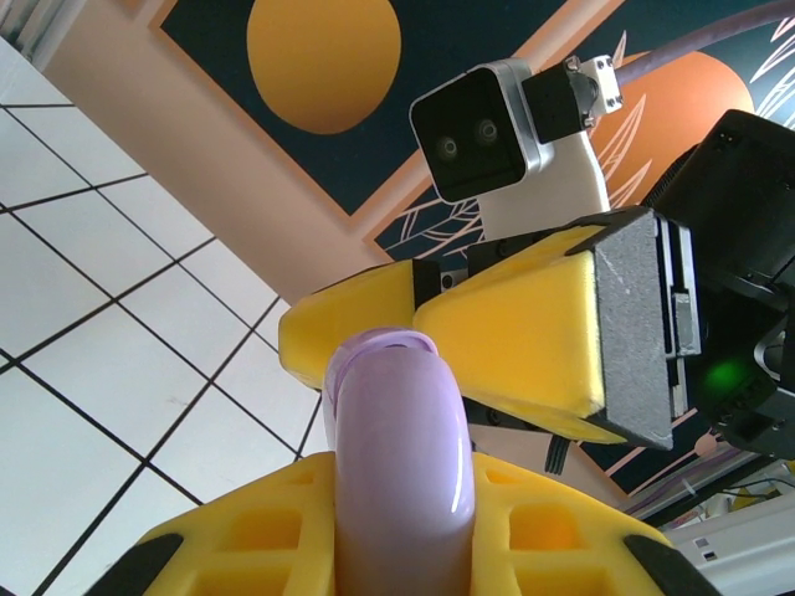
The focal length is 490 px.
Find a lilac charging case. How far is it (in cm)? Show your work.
Location: (398, 460)
Endpoints: (336, 469), (472, 457)
Span in pixels = sqrt((472 - 336)**2 + (469 - 457)**2) = 137 px
Actual span ~ 1.9 cm
Depth = focal length * actual span / span in pixels = 490 * 1.9 / 137 = 6.8 cm
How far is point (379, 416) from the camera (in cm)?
6.9
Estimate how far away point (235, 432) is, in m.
0.397
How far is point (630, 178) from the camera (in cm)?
57.8
